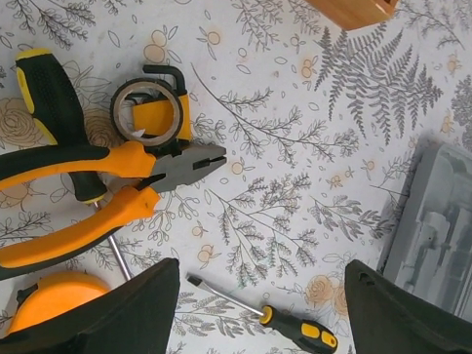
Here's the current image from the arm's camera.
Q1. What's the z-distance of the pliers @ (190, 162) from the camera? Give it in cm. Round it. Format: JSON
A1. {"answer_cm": 24}

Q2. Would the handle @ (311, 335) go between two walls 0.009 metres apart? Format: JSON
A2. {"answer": false}

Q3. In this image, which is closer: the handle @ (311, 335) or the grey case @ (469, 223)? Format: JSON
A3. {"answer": "handle"}

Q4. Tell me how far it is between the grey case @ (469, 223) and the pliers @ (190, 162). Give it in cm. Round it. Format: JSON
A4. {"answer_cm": 32}

